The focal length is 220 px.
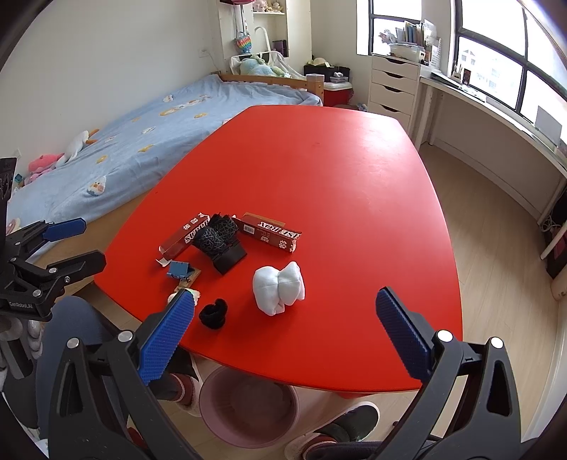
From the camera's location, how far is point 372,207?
0.307 meters

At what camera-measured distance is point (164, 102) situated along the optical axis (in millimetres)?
1215

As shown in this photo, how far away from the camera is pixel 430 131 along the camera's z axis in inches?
55.84

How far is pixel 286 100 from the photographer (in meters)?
0.852

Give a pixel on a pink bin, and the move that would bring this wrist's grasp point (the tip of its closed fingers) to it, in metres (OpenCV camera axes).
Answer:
(247, 410), offset (-0.100, 0.469, 0.315)

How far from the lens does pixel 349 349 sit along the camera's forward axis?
0.586 ft

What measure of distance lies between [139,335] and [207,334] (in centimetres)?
14.5

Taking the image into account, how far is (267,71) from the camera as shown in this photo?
122.8 centimetres

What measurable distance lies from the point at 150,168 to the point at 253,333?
0.642 metres

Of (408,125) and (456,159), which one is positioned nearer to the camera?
(408,125)

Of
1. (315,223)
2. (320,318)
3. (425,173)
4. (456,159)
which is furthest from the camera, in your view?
(456,159)

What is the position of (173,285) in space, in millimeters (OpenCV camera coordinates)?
(-133, 68, 234)

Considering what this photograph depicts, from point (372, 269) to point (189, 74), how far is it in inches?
75.11

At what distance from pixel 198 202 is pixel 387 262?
29.1 centimetres

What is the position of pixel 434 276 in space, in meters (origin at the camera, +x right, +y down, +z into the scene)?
(0.188, 0.059, 0.219)

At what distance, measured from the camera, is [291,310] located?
0.695 ft

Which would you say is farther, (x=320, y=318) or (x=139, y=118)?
(x=139, y=118)

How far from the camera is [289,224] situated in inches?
11.52
